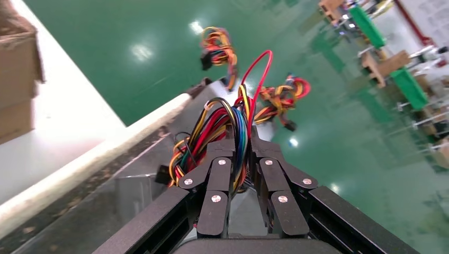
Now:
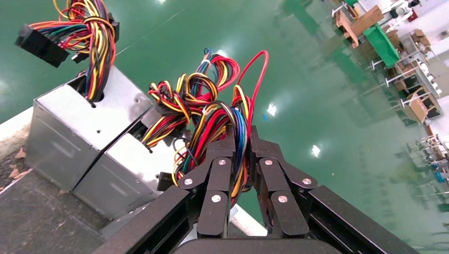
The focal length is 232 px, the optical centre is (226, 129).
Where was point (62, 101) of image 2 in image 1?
[222, 91]
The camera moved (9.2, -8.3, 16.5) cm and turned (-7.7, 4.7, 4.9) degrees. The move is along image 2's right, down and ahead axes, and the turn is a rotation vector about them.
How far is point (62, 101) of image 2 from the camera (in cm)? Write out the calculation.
Match in image 1: (222, 91)
Lens distortion: small
With the camera's turn undone = (222, 91) rotated by (7.7, -4.7, -4.9) degrees = (198, 59)
Shift in x = 198 - 62 = 136 px
Pixels from centre = 198 - 226 = -28 px
Depth = (focal length * move right - pixels from centre * move ahead) / shift = (232 * 9.2 - (-28) * 16.5) / 136 = (2134.4 - (-462)) / 136 = 2596.4 / 136 = 19.1 cm
